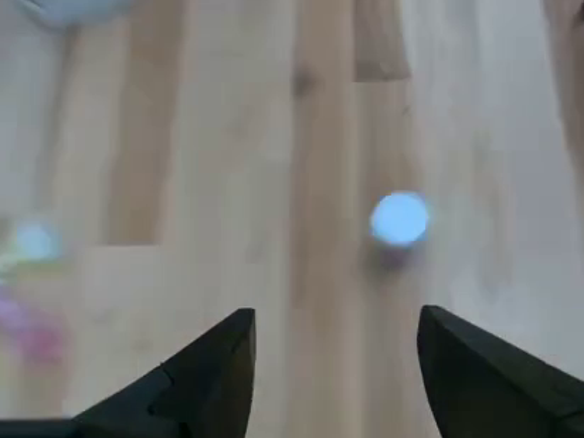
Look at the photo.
**Question:** Does the width of the white cap at (400, 211) exceed 1 cm?
**Answer:** yes

**Question:** Distance of the white cap at (400, 211) from the lens? Tell me briefly.
**Answer:** It's about 22.3 cm away.

